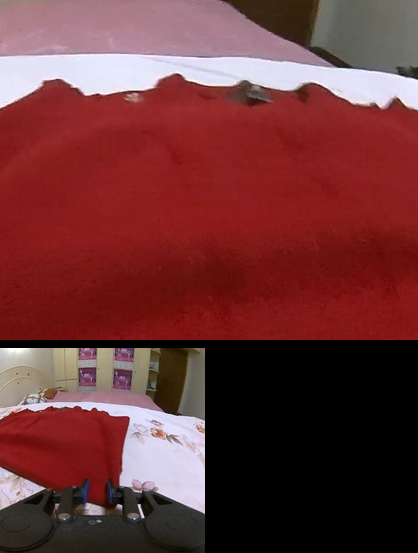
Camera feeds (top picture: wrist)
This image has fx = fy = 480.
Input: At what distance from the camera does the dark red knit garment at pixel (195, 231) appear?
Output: ~18.7 centimetres
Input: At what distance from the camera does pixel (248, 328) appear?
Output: ~16.4 centimetres
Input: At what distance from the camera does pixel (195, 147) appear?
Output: ~25.6 centimetres
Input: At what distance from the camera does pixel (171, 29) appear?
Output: ~146.2 centimetres
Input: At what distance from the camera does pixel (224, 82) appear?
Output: ~41.7 centimetres
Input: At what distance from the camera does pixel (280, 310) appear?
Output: ~17.3 centimetres
